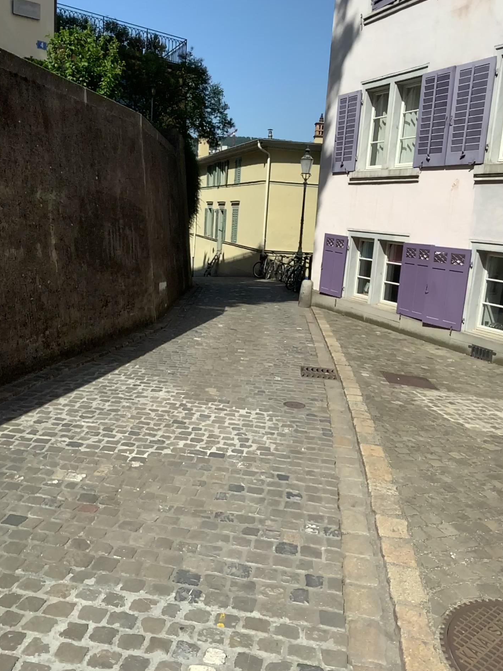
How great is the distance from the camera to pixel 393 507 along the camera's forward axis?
2.94 metres

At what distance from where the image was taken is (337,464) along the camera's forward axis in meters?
3.51

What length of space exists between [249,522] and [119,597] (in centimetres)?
79

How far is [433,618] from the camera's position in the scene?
2.12 meters

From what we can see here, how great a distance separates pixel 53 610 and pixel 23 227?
3560 mm

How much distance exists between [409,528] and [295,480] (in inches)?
27.9

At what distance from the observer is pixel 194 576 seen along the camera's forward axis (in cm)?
228

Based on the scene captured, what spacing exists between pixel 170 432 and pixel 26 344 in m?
1.71

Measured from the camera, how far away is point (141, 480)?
307 centimetres

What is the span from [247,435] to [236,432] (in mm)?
82

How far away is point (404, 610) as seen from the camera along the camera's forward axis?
82.9 inches

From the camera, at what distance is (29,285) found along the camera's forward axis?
481cm

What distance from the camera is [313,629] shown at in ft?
6.71

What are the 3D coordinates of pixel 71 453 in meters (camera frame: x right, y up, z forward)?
(-1.05, -0.69, 3.33)

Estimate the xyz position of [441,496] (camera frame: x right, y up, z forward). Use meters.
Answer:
(1.06, -0.90, 3.18)

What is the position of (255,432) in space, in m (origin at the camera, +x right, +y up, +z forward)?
(0.03, -0.68, 3.98)

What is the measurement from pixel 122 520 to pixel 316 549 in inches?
35.5

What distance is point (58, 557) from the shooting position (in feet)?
7.60
